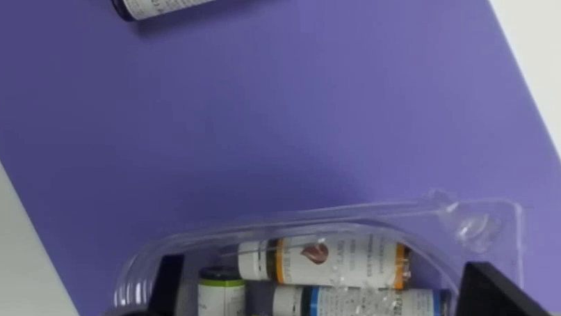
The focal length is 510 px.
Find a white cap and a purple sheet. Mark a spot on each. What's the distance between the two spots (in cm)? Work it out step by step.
White cap: pixel (253, 269), depth ≈ 24.1 cm
Purple sheet: pixel (324, 92), depth ≈ 24.1 cm
Gap in the image plane ≈ 9.1 cm
Depth gap = 24.1 - 24.1 = 0.0 cm
Distance = sqrt(gap in the image plane^2 + depth gap^2) = sqrt(9.1^2 + 0.0^2) = 9.1 cm
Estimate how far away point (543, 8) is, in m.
0.209
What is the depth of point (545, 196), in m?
0.223
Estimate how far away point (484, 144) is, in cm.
22.6
